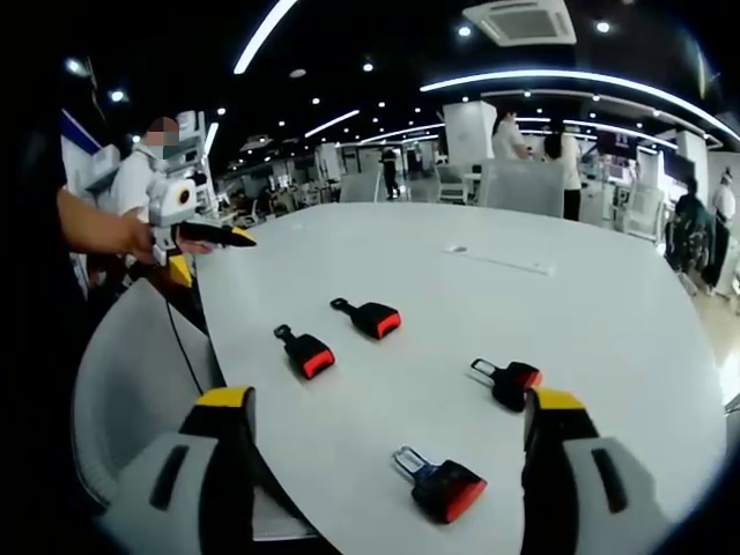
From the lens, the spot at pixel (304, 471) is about 18.1 cm away.
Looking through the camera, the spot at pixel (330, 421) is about 23.7 cm away.
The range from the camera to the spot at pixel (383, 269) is 58.2 cm.
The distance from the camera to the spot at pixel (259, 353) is 35.6 cm.
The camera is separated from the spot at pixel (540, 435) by 6.0 cm.
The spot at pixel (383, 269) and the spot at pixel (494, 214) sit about 67.8 cm from each other.
